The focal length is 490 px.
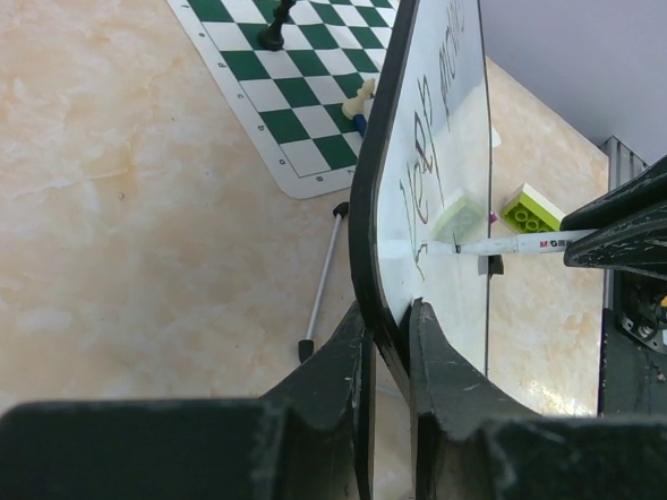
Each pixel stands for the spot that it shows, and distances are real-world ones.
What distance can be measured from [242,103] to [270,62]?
73 mm

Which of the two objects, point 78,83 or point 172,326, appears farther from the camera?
point 78,83

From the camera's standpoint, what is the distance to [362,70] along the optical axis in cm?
55.1

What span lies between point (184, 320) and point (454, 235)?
0.622 feet

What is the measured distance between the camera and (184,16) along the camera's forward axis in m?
0.471

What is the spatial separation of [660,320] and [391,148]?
566mm

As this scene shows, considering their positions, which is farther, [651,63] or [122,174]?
[651,63]

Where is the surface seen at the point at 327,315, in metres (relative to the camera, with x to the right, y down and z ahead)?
(-0.003, 0.049, 0.372)

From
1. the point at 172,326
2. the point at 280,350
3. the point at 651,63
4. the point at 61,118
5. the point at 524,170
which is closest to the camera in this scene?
the point at 172,326

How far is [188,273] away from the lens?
343 millimetres

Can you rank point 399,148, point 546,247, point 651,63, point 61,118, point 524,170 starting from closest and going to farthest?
point 399,148 < point 546,247 < point 61,118 < point 524,170 < point 651,63

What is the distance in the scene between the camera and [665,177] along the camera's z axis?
193 millimetres

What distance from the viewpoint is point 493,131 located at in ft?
2.016

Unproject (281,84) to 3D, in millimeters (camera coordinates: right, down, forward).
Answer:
(-49, -159, 479)

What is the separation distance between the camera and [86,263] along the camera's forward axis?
31.8 centimetres

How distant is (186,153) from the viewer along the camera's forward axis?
0.393 meters

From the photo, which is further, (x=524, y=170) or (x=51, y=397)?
(x=524, y=170)

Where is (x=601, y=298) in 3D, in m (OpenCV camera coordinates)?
(0.311, 0.056, 0.533)

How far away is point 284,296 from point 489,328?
0.641 feet

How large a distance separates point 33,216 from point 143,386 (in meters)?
0.126

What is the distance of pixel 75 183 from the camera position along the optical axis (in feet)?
1.125

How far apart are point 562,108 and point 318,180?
21.96 inches

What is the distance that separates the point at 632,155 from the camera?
2.555 ft
